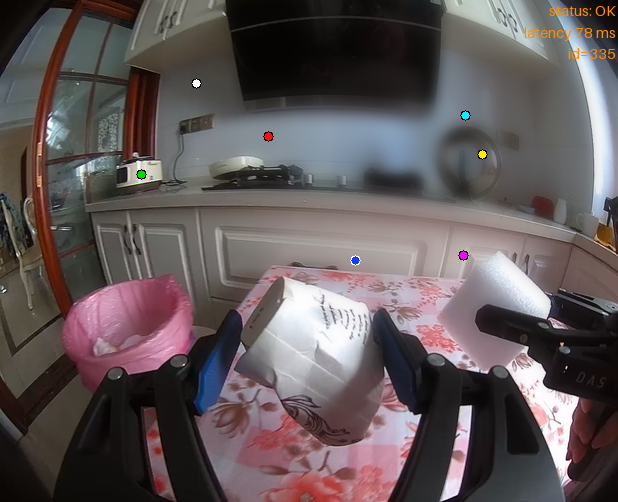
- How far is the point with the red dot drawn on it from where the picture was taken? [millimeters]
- 1101 millimetres
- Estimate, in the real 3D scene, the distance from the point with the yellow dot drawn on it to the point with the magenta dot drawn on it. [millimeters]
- 472 millimetres
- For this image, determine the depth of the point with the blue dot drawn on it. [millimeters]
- 642 millimetres
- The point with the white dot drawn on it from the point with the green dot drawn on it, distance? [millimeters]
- 646 millimetres
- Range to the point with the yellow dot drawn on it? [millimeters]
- 685 millimetres
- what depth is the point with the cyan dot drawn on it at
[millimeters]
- 857 millimetres
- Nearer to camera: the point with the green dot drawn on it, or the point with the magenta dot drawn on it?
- the point with the magenta dot drawn on it
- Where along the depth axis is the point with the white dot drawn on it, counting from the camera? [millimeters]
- 1038 millimetres
